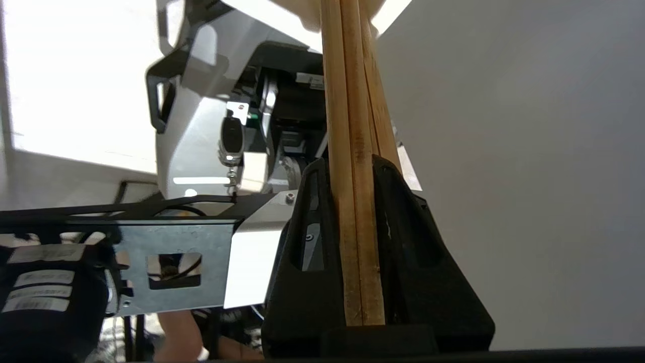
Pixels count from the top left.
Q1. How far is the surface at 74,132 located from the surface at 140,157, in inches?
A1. It comes to 7.0 inches.

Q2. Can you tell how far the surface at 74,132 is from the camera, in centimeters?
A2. Its depth is about 91.6 centimeters.

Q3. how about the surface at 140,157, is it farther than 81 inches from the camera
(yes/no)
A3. No.

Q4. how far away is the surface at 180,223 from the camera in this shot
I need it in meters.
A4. 0.316 meters from the camera.

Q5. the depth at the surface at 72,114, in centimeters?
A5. The depth is 86.3 centimeters.

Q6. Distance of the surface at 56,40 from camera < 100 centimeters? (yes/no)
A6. Yes.

